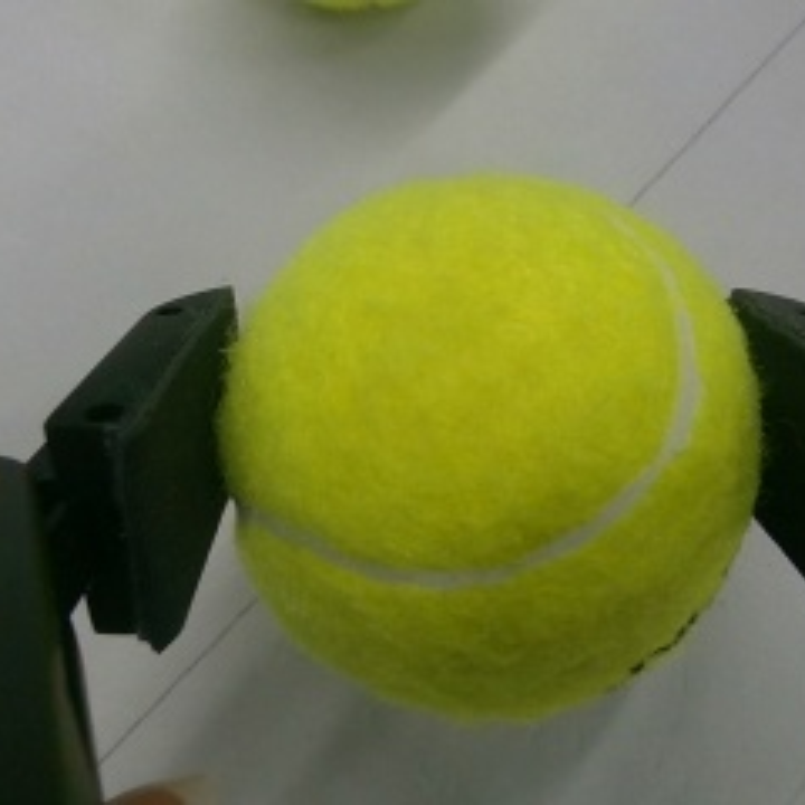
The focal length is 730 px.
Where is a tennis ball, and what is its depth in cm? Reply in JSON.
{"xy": [488, 407], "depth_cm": 7.6}
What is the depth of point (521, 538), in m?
0.074
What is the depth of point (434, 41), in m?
0.165
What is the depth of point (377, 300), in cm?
8.3
